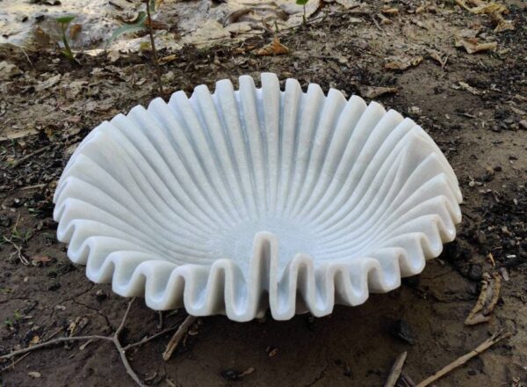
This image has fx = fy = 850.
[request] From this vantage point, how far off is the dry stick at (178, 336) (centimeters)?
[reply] 59
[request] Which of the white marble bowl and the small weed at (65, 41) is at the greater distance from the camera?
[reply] small weed
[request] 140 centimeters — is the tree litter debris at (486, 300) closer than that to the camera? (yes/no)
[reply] yes
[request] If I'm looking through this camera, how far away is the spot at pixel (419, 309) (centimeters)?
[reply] 61
